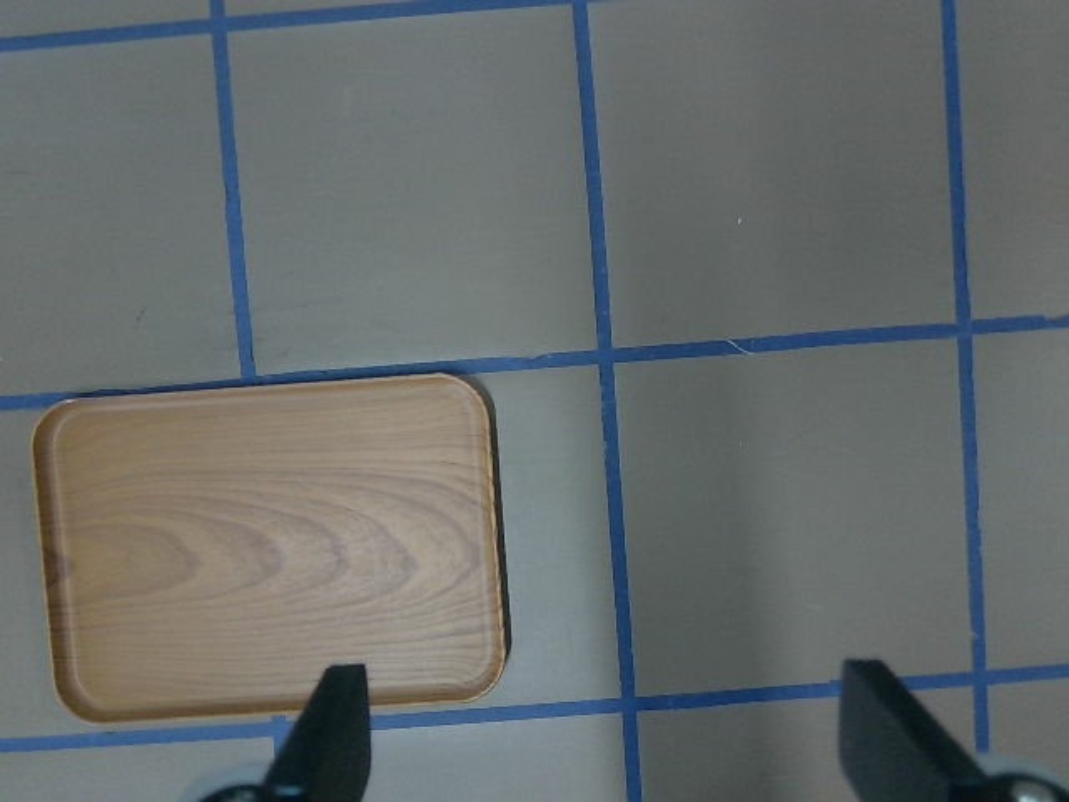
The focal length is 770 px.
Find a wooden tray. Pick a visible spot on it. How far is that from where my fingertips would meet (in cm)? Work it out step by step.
Where the fingertips would meet: pixel (599, 681), depth ≈ 16.0 cm
Wooden tray: pixel (246, 538), depth ≈ 53.2 cm
Ahead = object depth - fingertip depth = 53.2 - 16.0 = 37.2 cm
Right of the fingertips ≈ -21.3 cm
Down from the fingertips ≈ 3.5 cm
Straight-line distance = sqrt(ahead^2 + right^2 + down^2) = sqrt(37.2^2 + (-21.3)^2 + 3.5^2) = 43.0 cm
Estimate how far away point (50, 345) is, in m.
0.53
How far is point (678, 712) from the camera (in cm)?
53.5
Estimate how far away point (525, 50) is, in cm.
51.9
